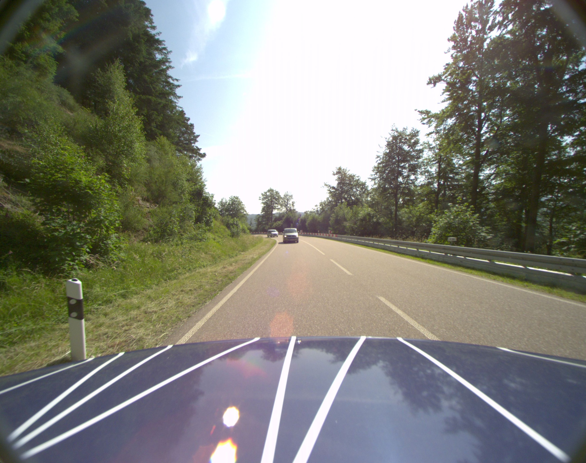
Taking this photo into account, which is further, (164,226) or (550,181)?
(550,181)

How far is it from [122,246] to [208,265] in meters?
3.52

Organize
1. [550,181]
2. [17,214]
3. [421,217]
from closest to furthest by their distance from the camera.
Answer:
[17,214]
[550,181]
[421,217]

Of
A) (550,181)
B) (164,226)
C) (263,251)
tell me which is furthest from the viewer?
(550,181)

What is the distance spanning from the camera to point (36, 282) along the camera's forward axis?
4686 mm

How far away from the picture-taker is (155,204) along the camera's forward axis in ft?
41.6

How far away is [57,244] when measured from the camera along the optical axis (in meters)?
6.07

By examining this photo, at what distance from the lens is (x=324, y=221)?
4774 centimetres

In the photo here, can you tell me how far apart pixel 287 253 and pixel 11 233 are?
11.9 meters

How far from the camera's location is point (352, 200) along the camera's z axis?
2250 inches

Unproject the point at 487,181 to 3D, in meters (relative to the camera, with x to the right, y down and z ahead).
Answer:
(20.52, -5.59, 21.86)

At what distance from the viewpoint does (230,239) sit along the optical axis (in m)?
21.0

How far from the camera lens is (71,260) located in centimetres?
507

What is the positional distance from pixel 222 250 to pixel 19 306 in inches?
433

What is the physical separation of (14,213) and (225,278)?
6.15 meters

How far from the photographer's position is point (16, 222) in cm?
573

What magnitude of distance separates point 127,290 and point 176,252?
407 centimetres

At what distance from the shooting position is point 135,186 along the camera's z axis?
11141mm

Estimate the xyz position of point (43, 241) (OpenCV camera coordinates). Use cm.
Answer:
(-740, 24, 608)

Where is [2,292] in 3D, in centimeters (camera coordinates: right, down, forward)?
(-563, 114, 398)

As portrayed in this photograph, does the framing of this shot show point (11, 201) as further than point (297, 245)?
No

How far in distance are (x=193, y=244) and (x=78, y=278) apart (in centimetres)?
645

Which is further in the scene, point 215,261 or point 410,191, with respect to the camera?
point 410,191
